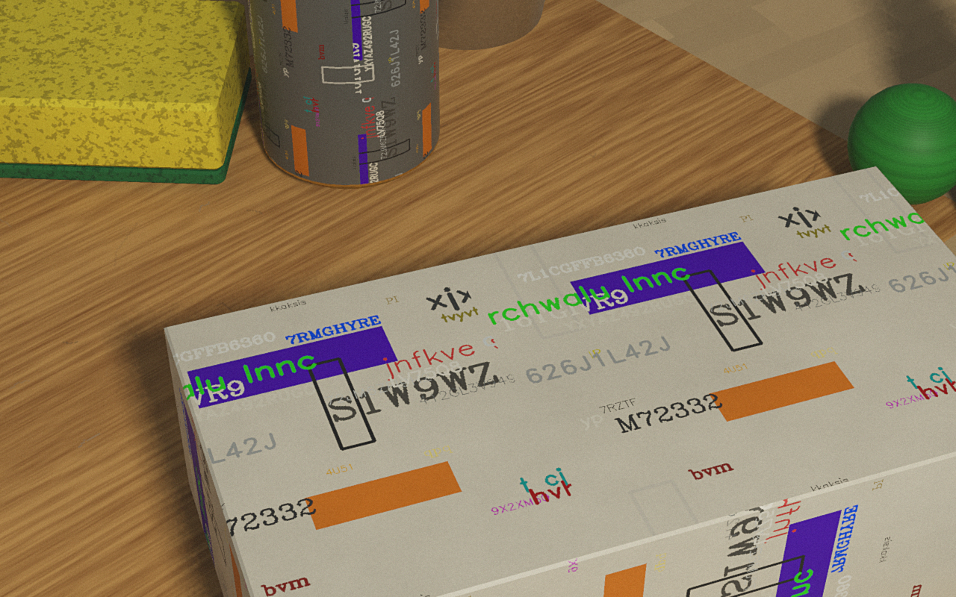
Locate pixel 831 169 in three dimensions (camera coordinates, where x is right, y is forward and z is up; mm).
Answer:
(130, 618, 48)

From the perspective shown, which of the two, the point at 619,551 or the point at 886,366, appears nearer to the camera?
the point at 619,551

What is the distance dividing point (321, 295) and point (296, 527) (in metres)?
0.085

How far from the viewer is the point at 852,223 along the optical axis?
0.492 metres

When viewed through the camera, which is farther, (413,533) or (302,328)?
(302,328)

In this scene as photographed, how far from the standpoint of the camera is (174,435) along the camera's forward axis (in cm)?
51.5

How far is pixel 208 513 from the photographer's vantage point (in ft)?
1.485

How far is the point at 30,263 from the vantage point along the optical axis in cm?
57.5

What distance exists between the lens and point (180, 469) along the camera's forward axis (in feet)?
1.654

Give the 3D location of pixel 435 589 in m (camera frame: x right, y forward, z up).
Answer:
(-0.010, 0.390, -0.067)

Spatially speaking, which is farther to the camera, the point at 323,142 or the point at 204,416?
the point at 323,142

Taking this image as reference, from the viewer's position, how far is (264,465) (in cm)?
41.9

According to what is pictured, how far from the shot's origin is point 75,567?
1.562 ft

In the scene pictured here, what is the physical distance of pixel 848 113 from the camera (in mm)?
645

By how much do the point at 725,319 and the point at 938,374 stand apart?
5.8 centimetres

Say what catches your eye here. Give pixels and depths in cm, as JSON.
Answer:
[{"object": "ball", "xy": [907, 139], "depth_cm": 57.2}]

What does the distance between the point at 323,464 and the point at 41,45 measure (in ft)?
0.871

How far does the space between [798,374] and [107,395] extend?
8.57 inches
